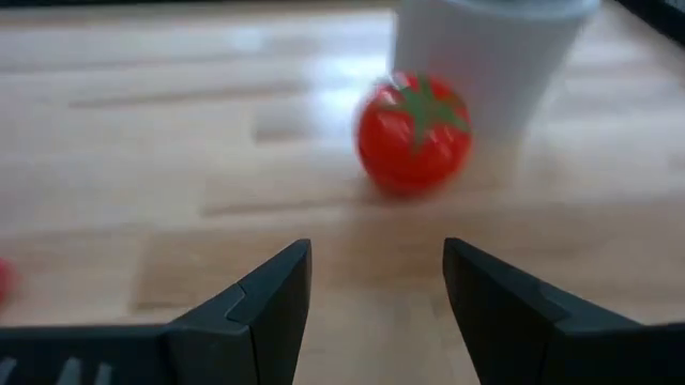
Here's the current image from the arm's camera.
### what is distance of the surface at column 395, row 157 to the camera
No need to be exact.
About 15 centimeters

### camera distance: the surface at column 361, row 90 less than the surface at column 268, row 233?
No

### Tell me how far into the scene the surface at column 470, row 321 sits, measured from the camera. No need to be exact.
About 9 centimeters

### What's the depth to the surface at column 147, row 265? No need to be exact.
About 15 centimeters

